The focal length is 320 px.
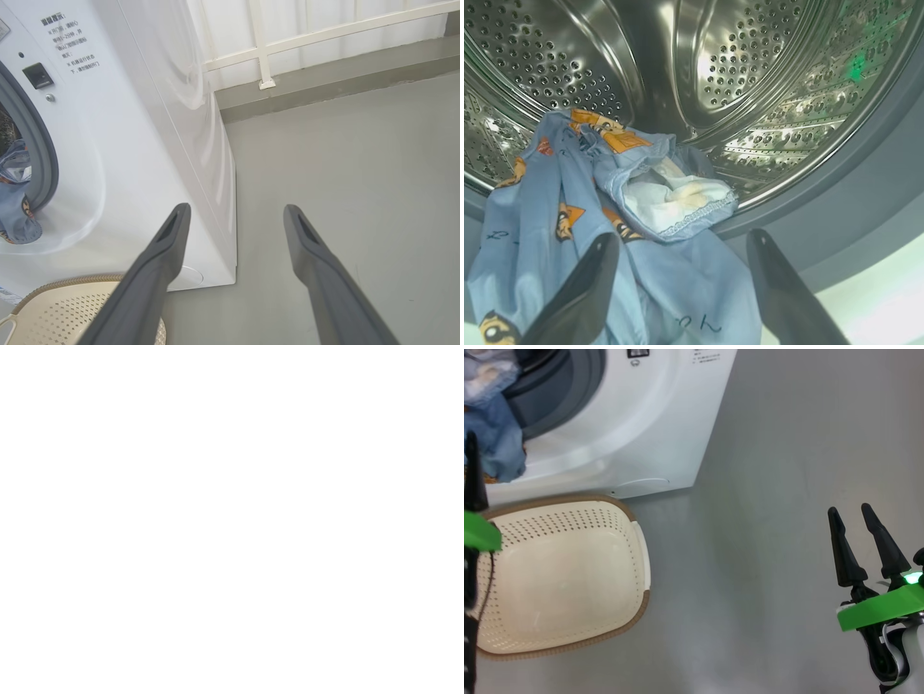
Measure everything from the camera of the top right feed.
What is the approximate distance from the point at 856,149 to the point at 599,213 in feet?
0.51

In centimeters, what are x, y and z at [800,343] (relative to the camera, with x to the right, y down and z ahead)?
(2.2, 3.5, 6.6)

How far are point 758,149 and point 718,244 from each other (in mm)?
263

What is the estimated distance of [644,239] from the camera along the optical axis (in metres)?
0.17

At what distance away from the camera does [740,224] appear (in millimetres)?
215

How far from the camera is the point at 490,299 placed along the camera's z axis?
13.0 cm

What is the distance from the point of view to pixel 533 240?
0.489 ft

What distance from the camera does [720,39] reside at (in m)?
0.43

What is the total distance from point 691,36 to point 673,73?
5.2 cm

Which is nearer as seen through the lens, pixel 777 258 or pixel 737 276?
pixel 777 258

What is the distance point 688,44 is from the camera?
42.3cm

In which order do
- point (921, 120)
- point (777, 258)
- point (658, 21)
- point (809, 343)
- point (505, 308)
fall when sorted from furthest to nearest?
1. point (658, 21)
2. point (921, 120)
3. point (505, 308)
4. point (777, 258)
5. point (809, 343)

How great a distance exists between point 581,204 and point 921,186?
6.69 inches

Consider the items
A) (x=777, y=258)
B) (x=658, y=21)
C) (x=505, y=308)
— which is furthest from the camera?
(x=658, y=21)

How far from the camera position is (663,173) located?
0.776 ft

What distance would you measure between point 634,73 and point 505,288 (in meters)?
0.35

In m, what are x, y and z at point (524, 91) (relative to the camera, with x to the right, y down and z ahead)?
(-0.224, -0.107, 0.426)

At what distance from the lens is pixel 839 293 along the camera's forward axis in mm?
188

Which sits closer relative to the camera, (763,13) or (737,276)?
(737,276)

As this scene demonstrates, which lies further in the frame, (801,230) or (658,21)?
(658,21)

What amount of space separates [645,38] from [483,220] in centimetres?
30.9

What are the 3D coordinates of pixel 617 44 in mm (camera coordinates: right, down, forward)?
(-96, -160, 409)

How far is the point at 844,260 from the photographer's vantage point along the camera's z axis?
16.4cm
